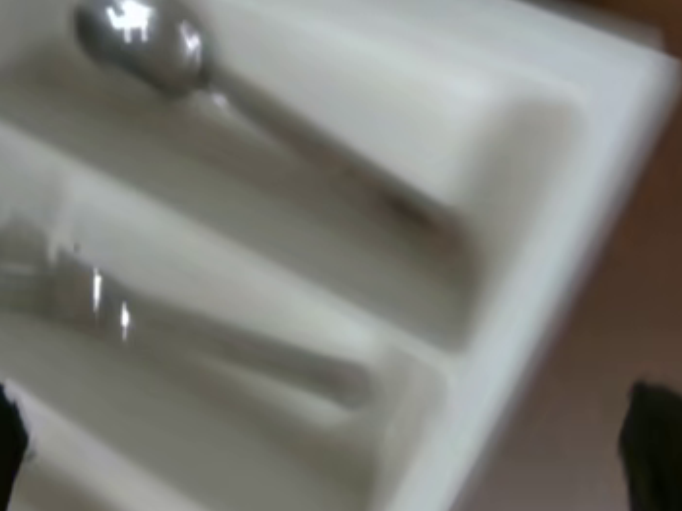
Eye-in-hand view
(1) Compute the lateral displacement of the spoon at pixel (138,34) from the center of the fingertips. (Unit: centimeters) Just the number. Positive means right.
Solution: -8.4
(2) In the direction the gripper is pointing, how far off is the spoon at pixel (138,34) (centimeters)? Just the number.
Solution: 22.2
